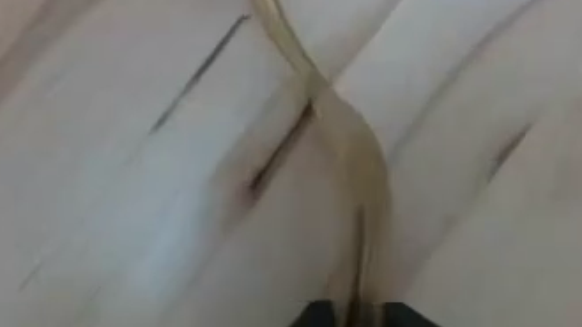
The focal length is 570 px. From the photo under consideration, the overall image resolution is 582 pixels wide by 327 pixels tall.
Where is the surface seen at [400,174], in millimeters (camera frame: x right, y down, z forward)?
(21, 2, 111)

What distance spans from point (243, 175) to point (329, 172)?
0.016 meters

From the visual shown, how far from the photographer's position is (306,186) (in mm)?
110

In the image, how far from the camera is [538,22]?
11.5 cm

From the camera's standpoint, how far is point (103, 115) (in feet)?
0.361

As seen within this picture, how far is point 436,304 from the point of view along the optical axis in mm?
108

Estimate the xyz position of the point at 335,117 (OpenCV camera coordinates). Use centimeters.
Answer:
(0.9, -0.9, 11.1)

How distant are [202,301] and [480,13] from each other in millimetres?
77

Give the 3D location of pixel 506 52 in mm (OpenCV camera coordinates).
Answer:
(42, -22, 114)

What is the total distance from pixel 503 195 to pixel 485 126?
0.014 m

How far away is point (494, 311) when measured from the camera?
108 millimetres

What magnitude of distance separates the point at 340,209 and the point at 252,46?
0.035 metres

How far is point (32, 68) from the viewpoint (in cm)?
11.0

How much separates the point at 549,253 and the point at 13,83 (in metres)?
0.107

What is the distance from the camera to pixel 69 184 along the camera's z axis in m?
0.108

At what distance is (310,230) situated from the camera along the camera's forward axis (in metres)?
0.109

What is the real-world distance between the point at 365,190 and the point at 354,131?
1.1 cm

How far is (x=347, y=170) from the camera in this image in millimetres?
110
